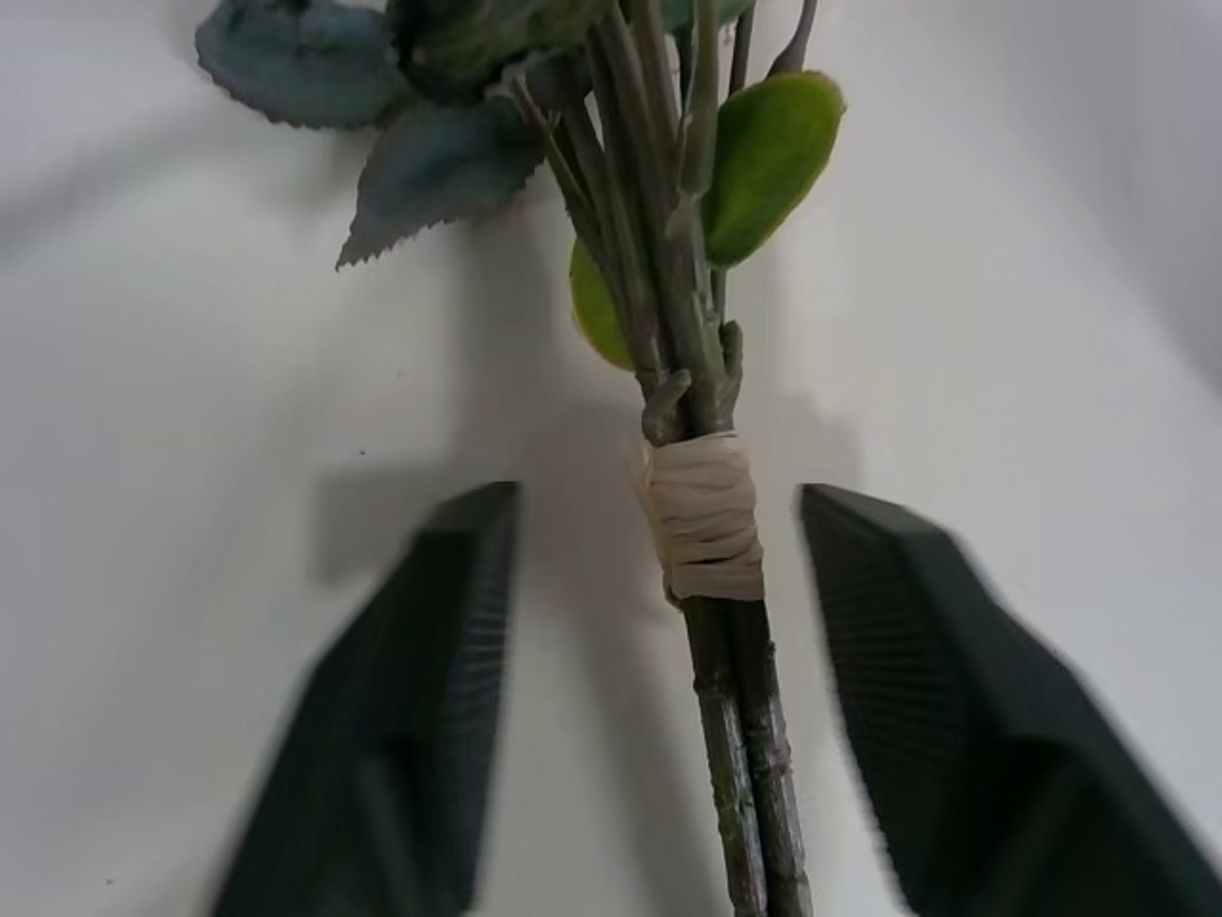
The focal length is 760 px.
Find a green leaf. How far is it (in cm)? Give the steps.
Position in the image: (778, 128)
Edge pixels: (733, 264), (794, 73)
Apparent size = √((794 − 733)² + (264 − 73)²) = 201 px
True size ≈ 2.5 cm
Depth = focal length × true size / apparent size = 760 × 2.5 / 201 = 9.5 cm
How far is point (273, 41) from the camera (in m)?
0.12
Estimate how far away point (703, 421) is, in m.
0.10
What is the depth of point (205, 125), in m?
0.12
